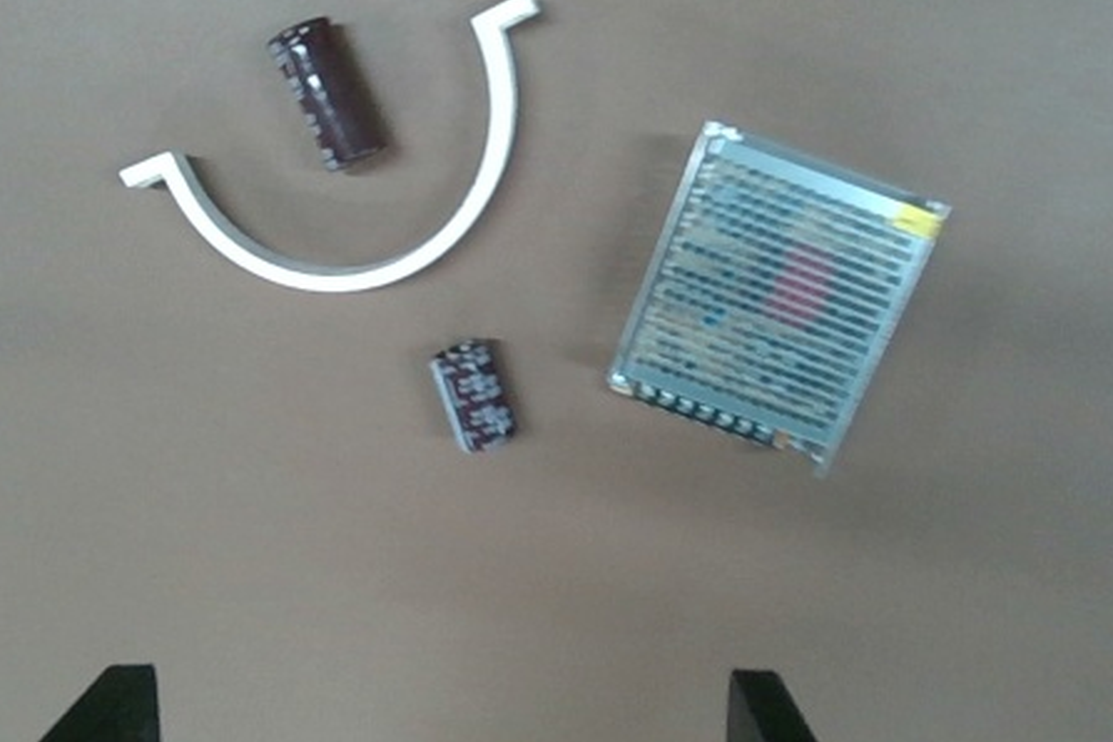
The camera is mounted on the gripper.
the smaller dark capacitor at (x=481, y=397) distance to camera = 44.3 cm
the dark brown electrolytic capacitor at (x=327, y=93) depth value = 41.3 cm
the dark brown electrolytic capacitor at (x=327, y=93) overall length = 6.3 cm
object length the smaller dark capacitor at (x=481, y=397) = 4.9 cm
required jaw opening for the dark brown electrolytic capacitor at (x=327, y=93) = 2.9 cm
